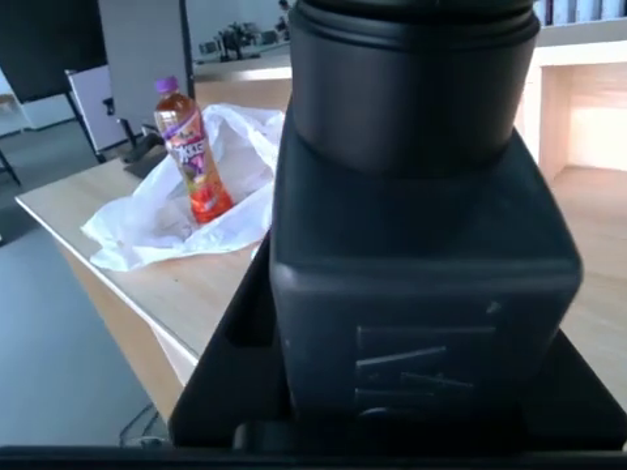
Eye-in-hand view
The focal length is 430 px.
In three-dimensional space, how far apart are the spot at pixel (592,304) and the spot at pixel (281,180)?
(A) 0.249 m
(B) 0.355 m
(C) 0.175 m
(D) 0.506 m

(B)

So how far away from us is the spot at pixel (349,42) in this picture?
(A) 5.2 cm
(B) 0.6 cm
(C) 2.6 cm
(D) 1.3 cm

(A)

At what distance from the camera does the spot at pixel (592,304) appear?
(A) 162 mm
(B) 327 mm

(B)

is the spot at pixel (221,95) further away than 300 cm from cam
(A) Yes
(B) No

(B)

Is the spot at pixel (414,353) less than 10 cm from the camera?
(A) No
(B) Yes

(B)

